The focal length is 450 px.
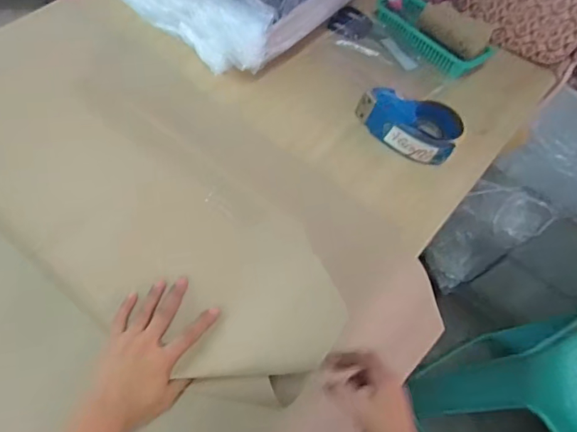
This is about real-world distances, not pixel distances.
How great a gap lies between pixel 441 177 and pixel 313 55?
34.0 cm

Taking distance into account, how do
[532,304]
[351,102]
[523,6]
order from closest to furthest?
[351,102] → [523,6] → [532,304]

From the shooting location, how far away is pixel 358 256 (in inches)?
26.55

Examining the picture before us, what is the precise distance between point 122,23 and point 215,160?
0.388m

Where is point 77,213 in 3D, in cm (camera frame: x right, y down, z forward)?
(-28.3, -0.3, 55.9)

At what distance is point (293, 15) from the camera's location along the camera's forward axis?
0.769 m

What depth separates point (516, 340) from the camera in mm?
1718

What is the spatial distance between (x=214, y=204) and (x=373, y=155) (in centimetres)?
29.9

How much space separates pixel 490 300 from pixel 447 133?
1.078 metres

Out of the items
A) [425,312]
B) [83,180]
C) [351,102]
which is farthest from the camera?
[351,102]

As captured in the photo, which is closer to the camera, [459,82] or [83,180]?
[83,180]

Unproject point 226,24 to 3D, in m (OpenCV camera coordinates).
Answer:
(-0.108, -0.331, 0.739)

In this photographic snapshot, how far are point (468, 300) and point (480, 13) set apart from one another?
41.91 inches

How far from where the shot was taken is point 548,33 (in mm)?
956

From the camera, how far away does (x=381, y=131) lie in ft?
2.603

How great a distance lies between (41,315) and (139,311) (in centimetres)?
28.6

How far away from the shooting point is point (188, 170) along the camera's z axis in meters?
0.663

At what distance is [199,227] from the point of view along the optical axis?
2.014ft

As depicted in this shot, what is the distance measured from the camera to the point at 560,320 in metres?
1.596

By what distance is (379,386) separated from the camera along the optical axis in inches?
20.78

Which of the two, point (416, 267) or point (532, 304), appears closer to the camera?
point (416, 267)

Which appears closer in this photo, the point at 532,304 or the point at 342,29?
the point at 342,29

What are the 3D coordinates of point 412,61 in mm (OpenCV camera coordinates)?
(233, -308, 926)
